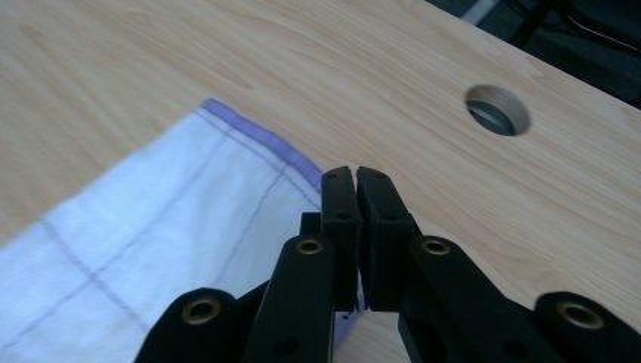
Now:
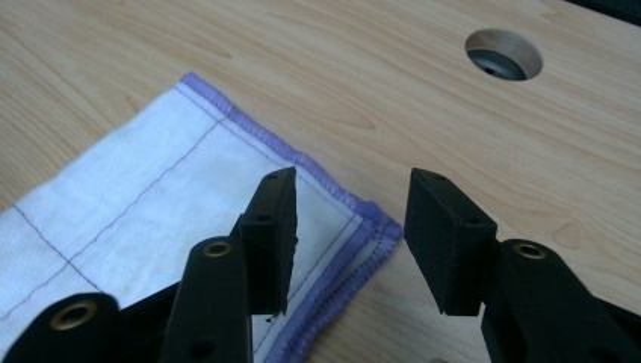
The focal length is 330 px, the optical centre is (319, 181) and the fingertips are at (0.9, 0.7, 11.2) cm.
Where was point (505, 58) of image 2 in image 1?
[498, 111]
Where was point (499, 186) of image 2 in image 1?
[489, 234]
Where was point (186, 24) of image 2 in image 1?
[210, 52]
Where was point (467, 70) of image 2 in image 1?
[466, 122]
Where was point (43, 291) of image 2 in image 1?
[68, 303]
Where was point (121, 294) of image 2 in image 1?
[142, 310]
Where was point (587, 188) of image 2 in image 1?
[563, 240]
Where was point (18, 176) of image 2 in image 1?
[45, 188]
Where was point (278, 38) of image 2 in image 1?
[297, 74]
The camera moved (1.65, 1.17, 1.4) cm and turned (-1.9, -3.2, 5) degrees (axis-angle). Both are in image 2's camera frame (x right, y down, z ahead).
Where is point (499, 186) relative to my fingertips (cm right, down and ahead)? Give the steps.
Match in image 1: (489, 234)
Lens distortion: small
Without the rotation = (489, 234) rotated by (1.9, 3.2, -5) degrees = (516, 208)
Shift in y = 208 − 186 = 22 px
Pixels from centre = 208 − 181 = 27 px
Depth = (focal length × move down − pixels from centre × move ahead) ÷ shift = (330 × 1.17 − 27 × 1.4) ÷ 22 = (386.1 − 37.8) ÷ 22 = 348.3 ÷ 22 = 15.8 cm
Right of the camera = (x − centre x) × depth ÷ focal length = (499 − 319) × 15.8 ÷ 330 = 8.6 cm
Down from the camera = (y − centre y) × depth ÷ focal length = (186 − 181) × 15.8 ÷ 330 = 0.2 cm
From the fingertips = (right, down, depth) − fingertips = (8.6, 0.2, 15.8) − (0.9, 0.7, 11.2) = (7.7, -0.5, 4.6) cm
Between the fingers? no
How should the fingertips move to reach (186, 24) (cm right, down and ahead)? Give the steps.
Match in image 1: (210, 52)
Lens distortion: small
Without the rotation = (210, 52) rotated by (1.9, 3.2, -5) degrees = (218, 51)
Shift in x = 218 − 186 = 32 px
Pixels from centre = 218 − 319 = -101 px
Depth = (focal length × move right − pixels from centre × move ahead) ÷ shift = (330 × 1.65 − (-101) × 1.4) ÷ 32 = (544.5 − (-141.4)) ÷ 32 = 685.9 ÷ 32 = 21.4 cm
Right of the camera = (x − centre x) × depth ÷ focal length = (186 − 319) × 21.4 ÷ 330 = -8.6 cm
Down from the camera = (y − centre y) × depth ÷ focal length = (24 − 181) × 21.4 ÷ 330 = -10.2 cm
From the fingertips = (right, down, depth) − fingertips = (-8.6, -10.2, 21.4) − (0.9, 0.7, 11.2) = (-9.5, -10.9, 10.2) cm
Between the fingers? no
